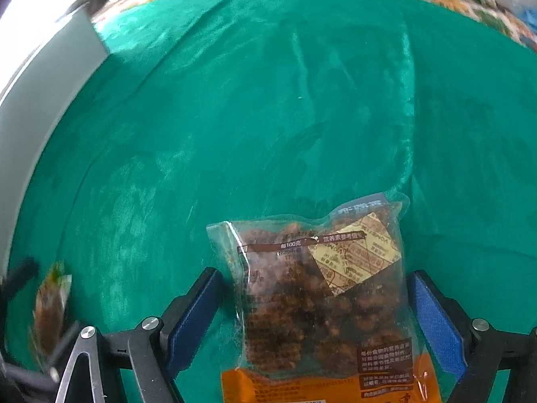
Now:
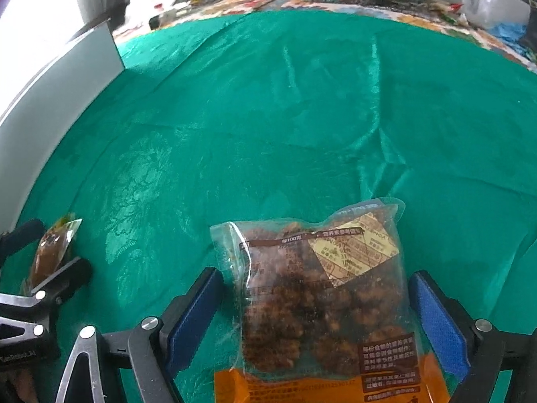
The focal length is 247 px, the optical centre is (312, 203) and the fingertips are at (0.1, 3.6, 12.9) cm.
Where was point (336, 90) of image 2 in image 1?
[357, 107]
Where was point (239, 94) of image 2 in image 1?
[237, 106]
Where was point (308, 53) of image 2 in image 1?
[324, 42]
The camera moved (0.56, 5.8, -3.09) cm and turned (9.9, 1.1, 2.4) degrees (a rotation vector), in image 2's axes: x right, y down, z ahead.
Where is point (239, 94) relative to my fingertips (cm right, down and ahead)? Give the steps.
In image 1: (237, 106)
Lens distortion: too large to triangulate
Estimated depth ≈ 19.2 cm
Right of the camera ≈ -6.3 cm
Down from the camera ≈ -9.5 cm
Offset = (right, down, depth) - fingertips = (-6.3, -9.5, 19.2) - (0.1, 3.6, 12.9) = (-6.4, -13.1, 6.3) cm
Between the fingers? no
